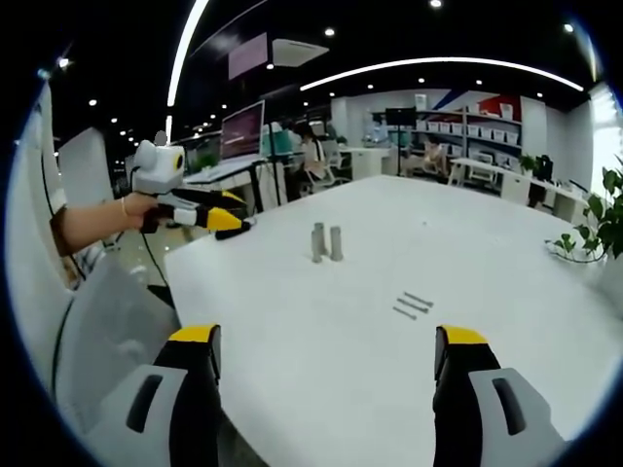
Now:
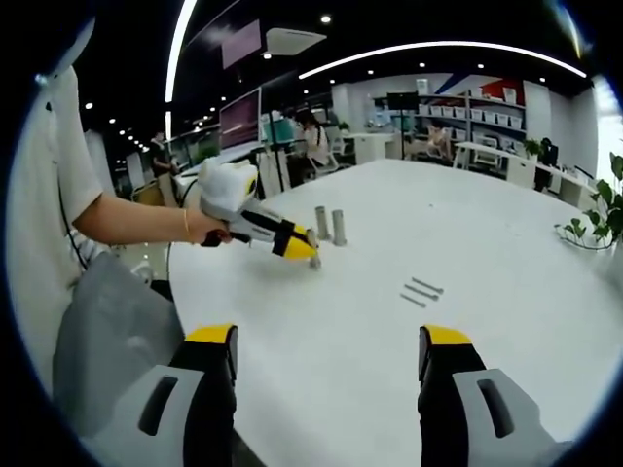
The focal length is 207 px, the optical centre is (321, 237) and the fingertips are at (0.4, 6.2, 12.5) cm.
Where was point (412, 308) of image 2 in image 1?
[404, 321]
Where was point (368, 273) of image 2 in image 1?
[363, 287]
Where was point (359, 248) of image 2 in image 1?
[354, 262]
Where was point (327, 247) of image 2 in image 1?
[324, 261]
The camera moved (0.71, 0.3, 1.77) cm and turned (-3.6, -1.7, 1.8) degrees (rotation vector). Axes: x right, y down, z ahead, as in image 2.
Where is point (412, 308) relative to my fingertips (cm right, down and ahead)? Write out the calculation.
In image 1: (404, 321)
Lens distortion: too large to triangulate
Estimated depth ≈ 23.3 cm
Right of the camera ≈ 11.4 cm
Down from the camera ≈ 9.0 cm
From the fingertips = (right, down, depth) - fingertips = (11.4, 9.0, 23.3) - (0.4, 6.2, 12.5) = (11.0, 2.8, 10.8) cm
Would the fingertips close on that exact spot? no
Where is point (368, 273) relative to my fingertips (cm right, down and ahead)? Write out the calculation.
In image 1: (363, 287)
Lens distortion: small
Corrected for the turn = (363, 287) rotated by (3.6, 1.7, -1.8) degrees = (370, 272)
Disparity in x = 370 - 368 = 2 px, too small to triangulate
Estimated depth ≈ 30.4 cm
Right of the camera = (x - centre x) * depth / focal length = (368 - 321) * 30.4 / 207 = 6.9 cm
Down from the camera = (y - centre y) * depth / focal length = (273 - 237) * 30.4 / 207 = 5.3 cm
From the fingertips = (right, down, depth) - fingertips = (6.9, 5.3, 30.4) - (0.4, 6.2, 12.5) = (6.5, -0.9, 17.9) cm
Would the fingertips close on that exact spot? no
